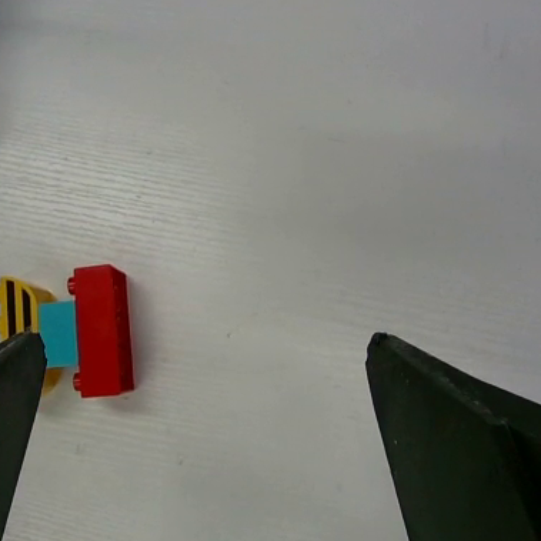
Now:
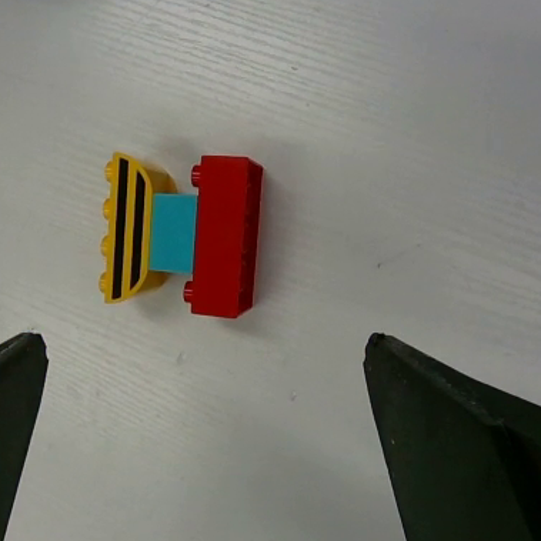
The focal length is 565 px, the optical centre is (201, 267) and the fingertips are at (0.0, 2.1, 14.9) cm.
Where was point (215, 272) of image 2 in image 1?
[97, 361]
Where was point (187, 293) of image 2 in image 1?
[76, 383]
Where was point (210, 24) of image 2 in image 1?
[69, 172]
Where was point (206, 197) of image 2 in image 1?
[82, 301]
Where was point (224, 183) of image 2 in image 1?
[95, 287]
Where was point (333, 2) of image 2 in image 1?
[161, 146]
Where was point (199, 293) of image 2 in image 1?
[86, 381]
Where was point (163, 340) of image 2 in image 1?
[60, 436]
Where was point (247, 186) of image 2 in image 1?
[114, 288]
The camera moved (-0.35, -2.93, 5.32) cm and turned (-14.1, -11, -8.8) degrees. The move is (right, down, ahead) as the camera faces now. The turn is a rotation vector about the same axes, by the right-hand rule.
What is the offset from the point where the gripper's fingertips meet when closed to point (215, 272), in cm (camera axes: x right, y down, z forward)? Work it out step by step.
In image 1: (97, 361)
Lens distortion: small
Corrected for the turn = (97, 361) rotated by (14.1, 11, 8.8) degrees = (205, 212)
Shift in y = 212 - 272 = -60 px
Pixels from centre = 212 - 267 = -55 px
Depth = (focal length * move down - pixels from centre * move ahead) / shift = (565 * (-2.93) - (-55) * 5.32) / (-60) = (-1655.45 - (-292.6)) / (-60) = -1362.85 / (-60) = 22.7 cm
Right of the camera = (x - centre x) * depth / focal length = (215 - 201) * 22.7 / 565 = 0.6 cm
Down from the camera = (y - centre y) * depth / focal length = (272 - 267) * 22.7 / 565 = 0.2 cm
Offset = (right, down, depth) - fingertips = (0.6, 0.2, 22.7) - (0.0, 2.1, 14.9) = (0.6, -1.9, 7.8) cm
Between the fingers? no
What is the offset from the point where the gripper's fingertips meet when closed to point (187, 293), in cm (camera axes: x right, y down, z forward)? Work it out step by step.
In image 1: (76, 383)
Lens distortion: small
Corrected for the turn = (76, 383) rotated by (14.1, 11, 8.8) degrees = (183, 230)
Shift in y = 230 - 293 = -63 px
Pixels from centre = 230 - 267 = -37 px
Depth = (focal length * move down - pixels from centre * move ahead) / shift = (565 * (-2.93) - (-37) * 5.32) / (-63) = (-1655.45 - (-196.84)) / (-63) = -1458.61 / (-63) = 23.2 cm
Right of the camera = (x - centre x) * depth / focal length = (187 - 201) * 23.2 / 565 = -0.6 cm
Down from the camera = (y - centre y) * depth / focal length = (293 - 267) * 23.2 / 565 = 1.1 cm
Offset = (right, down, depth) - fingertips = (-0.6, 1.1, 23.2) - (0.0, 2.1, 14.9) = (-0.6, -1.0, 8.3) cm
Between the fingers? no
